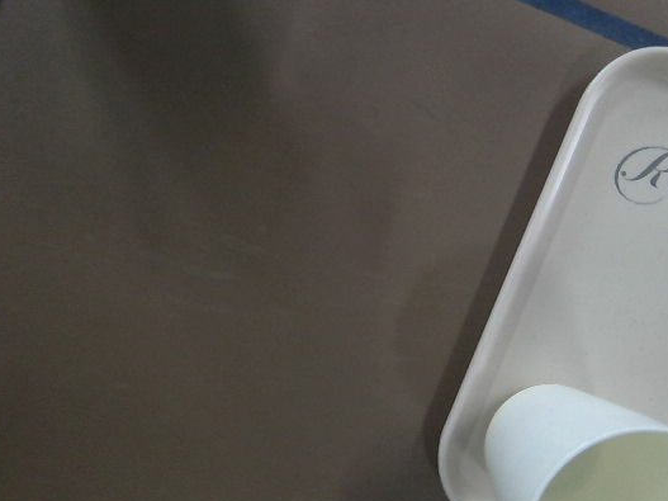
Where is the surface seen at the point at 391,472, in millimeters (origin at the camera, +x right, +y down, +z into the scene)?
(26, 100, 266)

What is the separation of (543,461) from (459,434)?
0.062 m

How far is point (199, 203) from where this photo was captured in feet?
0.844

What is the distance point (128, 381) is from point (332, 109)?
14.8 centimetres

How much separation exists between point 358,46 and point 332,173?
0.181ft

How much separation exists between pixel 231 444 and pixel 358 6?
0.199m

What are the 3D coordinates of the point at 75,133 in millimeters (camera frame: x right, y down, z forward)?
(-110, -50, 255)

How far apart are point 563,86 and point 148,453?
0.243 metres

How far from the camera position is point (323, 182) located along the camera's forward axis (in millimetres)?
257

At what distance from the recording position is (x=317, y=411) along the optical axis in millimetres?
264

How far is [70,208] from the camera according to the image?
25.7 cm

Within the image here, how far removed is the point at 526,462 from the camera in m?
0.211

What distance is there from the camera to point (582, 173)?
0.255 meters

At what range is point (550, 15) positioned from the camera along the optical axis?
25.2 cm

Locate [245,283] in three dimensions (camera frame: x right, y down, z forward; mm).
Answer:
(-39, 14, 260)

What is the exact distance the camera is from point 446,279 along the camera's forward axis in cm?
26.0

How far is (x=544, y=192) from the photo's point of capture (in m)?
0.254

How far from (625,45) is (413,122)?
99mm
